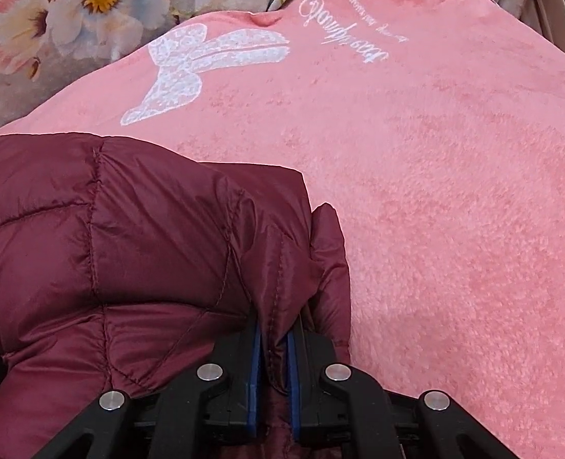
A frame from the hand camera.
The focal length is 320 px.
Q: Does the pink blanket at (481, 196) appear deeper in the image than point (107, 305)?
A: yes
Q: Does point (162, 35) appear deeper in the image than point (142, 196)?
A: yes
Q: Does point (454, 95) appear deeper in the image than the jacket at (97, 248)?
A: yes
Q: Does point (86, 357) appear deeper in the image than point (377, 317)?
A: no
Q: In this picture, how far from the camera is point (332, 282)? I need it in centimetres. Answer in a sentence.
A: The distance between the lens and point (332, 282) is 11.6 cm.
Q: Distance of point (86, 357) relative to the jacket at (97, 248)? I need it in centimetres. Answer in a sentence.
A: The jacket at (97, 248) and point (86, 357) sit about 3.8 cm from each other.
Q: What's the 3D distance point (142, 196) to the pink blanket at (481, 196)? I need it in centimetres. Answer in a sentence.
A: The Euclidean distance from point (142, 196) to the pink blanket at (481, 196) measures 16.7 cm.
